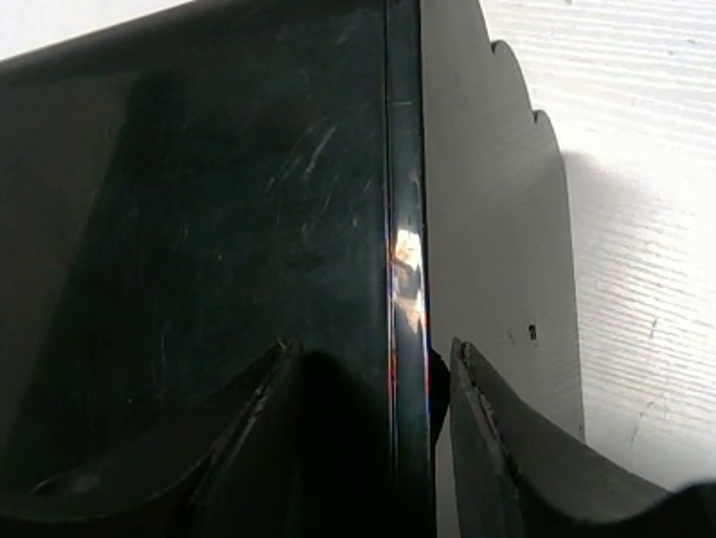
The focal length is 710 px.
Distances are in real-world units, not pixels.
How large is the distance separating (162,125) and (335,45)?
1.94 inches

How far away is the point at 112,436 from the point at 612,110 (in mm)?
253

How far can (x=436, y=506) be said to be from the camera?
0.419ft

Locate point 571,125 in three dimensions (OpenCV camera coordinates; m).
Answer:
(0.099, -0.067, 0.322)

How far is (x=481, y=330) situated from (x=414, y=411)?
3.7cm

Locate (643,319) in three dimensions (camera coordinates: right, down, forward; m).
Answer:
(0.121, 0.021, 0.291)

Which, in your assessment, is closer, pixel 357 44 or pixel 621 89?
pixel 357 44

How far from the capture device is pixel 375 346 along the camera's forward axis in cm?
13.8

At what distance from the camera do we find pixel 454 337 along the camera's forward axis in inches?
5.71

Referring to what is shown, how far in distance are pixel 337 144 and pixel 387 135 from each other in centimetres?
1.2

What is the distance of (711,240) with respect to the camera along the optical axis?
0.933 feet

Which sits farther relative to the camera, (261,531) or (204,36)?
(204,36)

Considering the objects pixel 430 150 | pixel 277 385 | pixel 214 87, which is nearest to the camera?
pixel 277 385

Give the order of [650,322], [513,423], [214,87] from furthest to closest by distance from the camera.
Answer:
1. [650,322]
2. [214,87]
3. [513,423]

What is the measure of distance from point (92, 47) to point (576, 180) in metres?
0.210

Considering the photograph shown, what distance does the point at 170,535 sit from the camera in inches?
2.61

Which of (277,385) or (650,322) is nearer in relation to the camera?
(277,385)

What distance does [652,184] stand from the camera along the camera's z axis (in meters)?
0.300

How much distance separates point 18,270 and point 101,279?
0.031 metres

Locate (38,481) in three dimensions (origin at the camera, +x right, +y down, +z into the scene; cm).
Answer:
(-7.8, 5.2, 17.6)

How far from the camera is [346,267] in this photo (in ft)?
0.473

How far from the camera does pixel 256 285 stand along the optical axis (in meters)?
0.154

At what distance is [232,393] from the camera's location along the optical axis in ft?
0.370
